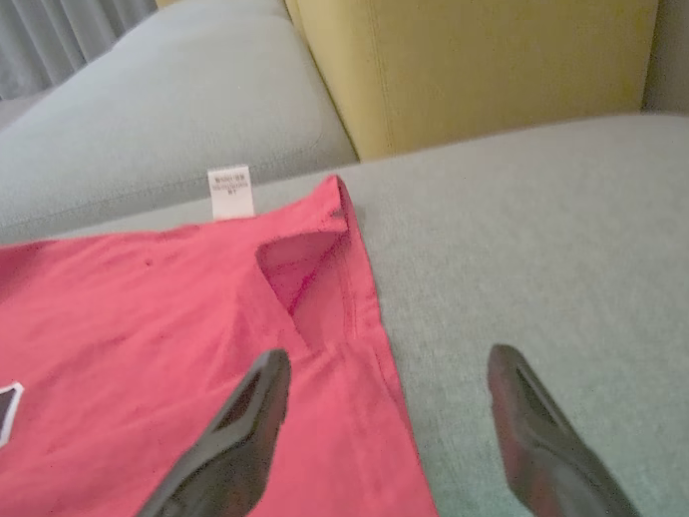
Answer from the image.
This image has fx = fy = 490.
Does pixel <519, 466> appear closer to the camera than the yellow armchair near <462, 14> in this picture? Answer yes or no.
yes
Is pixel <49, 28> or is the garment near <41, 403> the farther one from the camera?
pixel <49, 28>
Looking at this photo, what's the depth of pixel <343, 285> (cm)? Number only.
23.9
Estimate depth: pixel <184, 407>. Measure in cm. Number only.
16.8
